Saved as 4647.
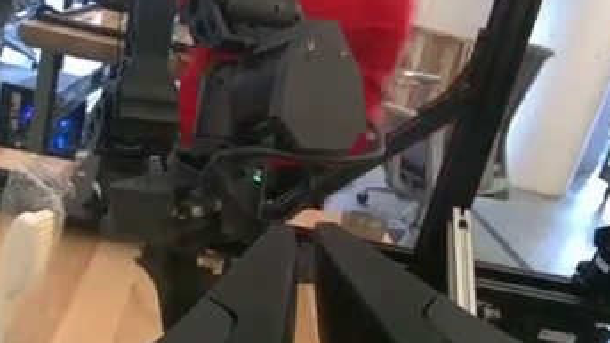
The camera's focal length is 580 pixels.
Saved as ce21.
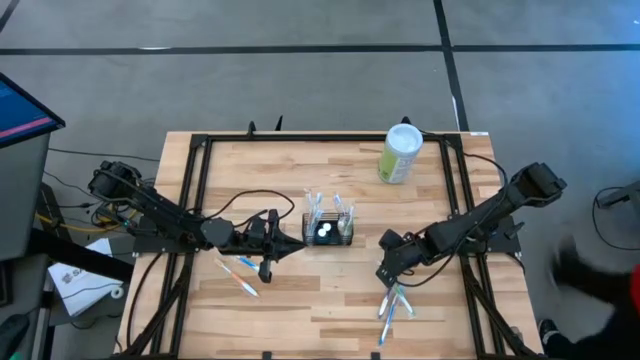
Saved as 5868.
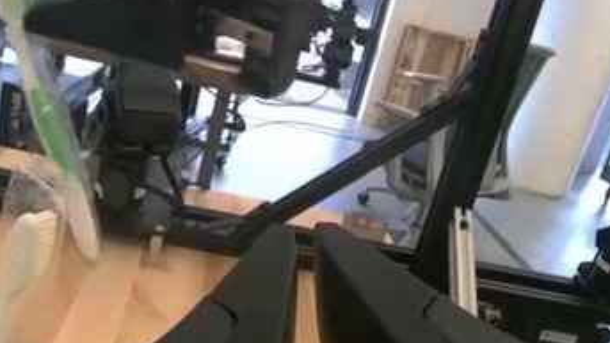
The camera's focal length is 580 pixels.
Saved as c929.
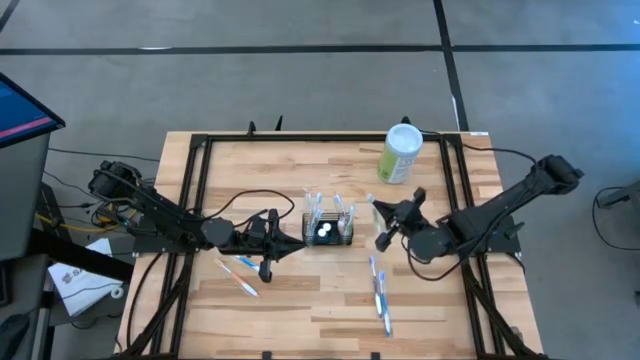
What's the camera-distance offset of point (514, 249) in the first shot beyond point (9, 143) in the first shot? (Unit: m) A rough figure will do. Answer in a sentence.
The distance from the camera to point (514, 249) in the first shot exceeds that to point (9, 143) in the first shot by 1.0 m.
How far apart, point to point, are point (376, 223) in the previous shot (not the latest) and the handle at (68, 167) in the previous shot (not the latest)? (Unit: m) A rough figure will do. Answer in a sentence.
The distance of point (376, 223) in the previous shot (not the latest) from the handle at (68, 167) in the previous shot (not the latest) is about 0.5 m.
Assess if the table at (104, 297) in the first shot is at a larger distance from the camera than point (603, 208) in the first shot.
No
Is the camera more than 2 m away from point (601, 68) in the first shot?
Yes
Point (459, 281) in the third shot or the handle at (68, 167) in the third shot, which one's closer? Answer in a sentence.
Of the handle at (68, 167) in the third shot and point (459, 281) in the third shot, the one in front from the camera's view is the handle at (68, 167) in the third shot.
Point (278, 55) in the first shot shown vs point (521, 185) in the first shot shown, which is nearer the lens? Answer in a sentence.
Between point (278, 55) in the first shot shown and point (521, 185) in the first shot shown, the one that comes first in depth is point (278, 55) in the first shot shown.
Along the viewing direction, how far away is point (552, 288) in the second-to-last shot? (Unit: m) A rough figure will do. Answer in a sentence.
Point (552, 288) in the second-to-last shot lies at roughly 0.7 m from the camera.
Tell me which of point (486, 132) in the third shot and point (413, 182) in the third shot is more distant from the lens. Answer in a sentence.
Measured from the camera, the farther of point (486, 132) in the third shot and point (413, 182) in the third shot is point (413, 182) in the third shot.
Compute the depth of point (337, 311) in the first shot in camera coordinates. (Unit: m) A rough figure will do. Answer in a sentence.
From where the picture was taken, point (337, 311) in the first shot is about 0.1 m away.
